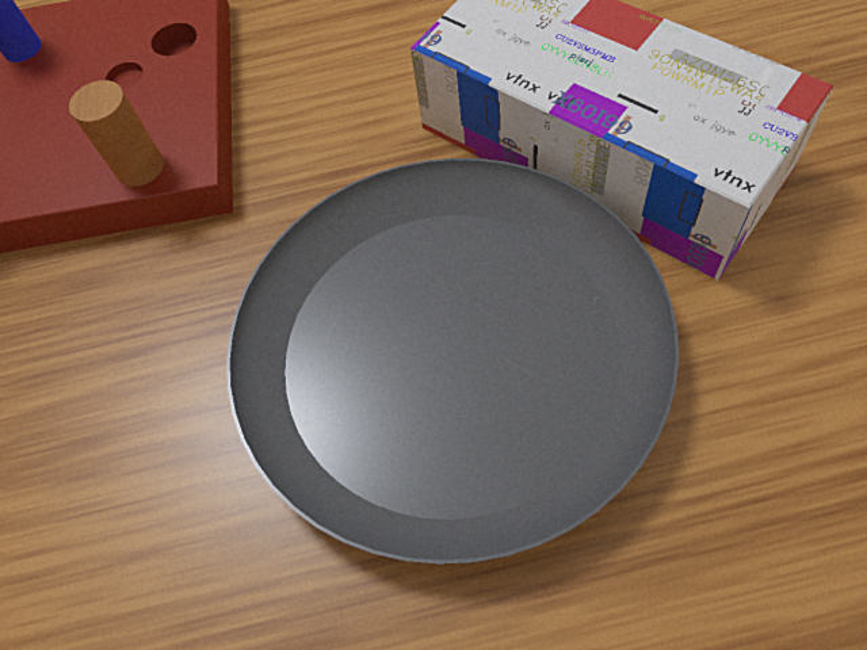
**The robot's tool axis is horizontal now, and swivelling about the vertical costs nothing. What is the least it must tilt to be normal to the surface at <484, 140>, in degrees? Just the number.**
0

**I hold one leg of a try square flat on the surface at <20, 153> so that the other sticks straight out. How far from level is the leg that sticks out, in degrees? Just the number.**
90

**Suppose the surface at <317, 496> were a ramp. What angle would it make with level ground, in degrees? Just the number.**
37

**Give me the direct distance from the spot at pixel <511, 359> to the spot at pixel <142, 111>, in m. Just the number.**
0.204

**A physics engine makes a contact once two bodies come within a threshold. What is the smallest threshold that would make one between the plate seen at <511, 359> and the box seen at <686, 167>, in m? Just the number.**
0.004

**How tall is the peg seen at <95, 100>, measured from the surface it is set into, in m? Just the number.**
0.040

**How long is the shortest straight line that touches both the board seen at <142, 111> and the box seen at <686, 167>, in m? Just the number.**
0.089

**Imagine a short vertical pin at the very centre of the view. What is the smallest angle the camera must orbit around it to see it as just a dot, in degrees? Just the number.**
29

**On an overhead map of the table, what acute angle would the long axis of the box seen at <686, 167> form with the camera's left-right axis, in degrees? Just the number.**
37

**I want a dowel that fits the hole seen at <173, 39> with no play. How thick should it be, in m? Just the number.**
0.023

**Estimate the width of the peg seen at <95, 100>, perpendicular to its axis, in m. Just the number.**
0.021

